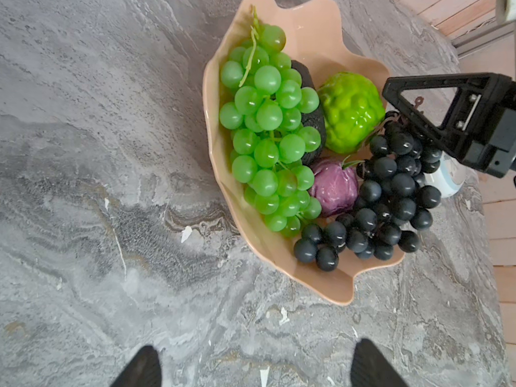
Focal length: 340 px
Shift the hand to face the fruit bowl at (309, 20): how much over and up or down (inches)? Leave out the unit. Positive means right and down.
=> (+1.9, -2.4)
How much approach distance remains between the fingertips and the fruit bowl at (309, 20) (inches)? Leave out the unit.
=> 10.6
